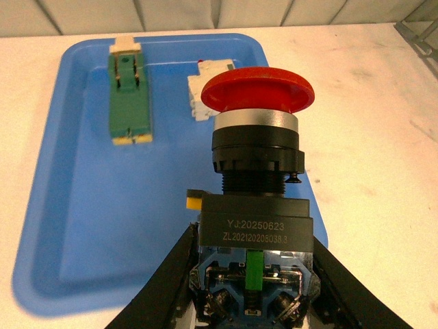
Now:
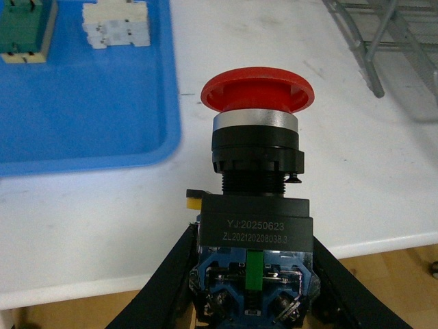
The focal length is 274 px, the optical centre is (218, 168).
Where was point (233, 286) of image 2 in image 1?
moved
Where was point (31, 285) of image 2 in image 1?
out of view
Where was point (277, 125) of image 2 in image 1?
moved
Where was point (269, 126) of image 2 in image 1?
moved
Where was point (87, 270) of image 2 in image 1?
out of view
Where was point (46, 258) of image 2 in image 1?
out of view
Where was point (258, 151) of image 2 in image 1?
moved
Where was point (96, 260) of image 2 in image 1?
out of view
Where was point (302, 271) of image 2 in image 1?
on the gripper
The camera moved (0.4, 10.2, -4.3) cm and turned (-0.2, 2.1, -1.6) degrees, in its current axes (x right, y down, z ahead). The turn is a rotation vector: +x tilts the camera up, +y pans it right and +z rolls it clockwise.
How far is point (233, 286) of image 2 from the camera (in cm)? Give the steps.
Same point in image 1: it moved, so can't triangulate
Estimated depth ≈ 7.2 cm
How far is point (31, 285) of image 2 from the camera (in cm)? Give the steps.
Same point in image 1: out of view, so can't triangulate
Estimated depth ≈ 21.6 cm
